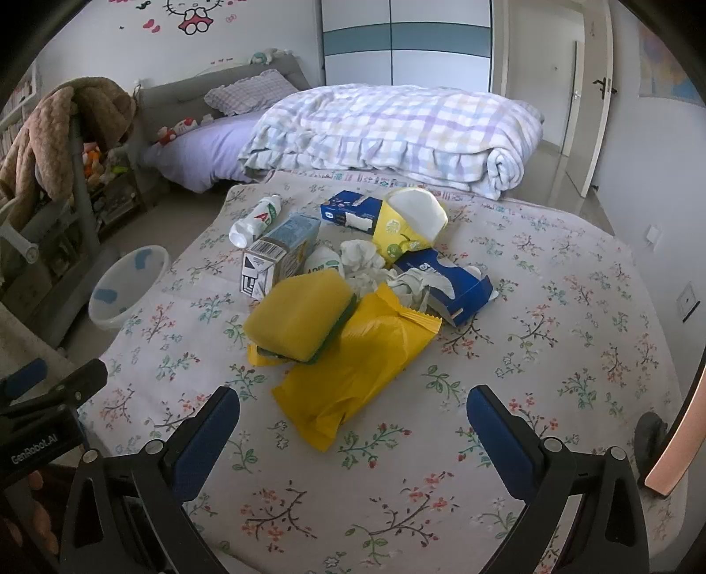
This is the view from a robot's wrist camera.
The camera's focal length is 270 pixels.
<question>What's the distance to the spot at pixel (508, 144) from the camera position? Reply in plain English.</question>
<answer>30.5 centimeters or so.</answer>
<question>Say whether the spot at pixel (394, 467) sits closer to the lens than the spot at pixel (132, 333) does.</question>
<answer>Yes.</answer>
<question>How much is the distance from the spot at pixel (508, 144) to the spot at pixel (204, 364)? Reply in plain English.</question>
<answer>Straight line: 48.8 centimeters.</answer>
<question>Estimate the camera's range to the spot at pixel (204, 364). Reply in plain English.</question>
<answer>That's 23.0 centimeters.</answer>
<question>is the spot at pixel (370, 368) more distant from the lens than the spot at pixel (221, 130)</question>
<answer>No.</answer>
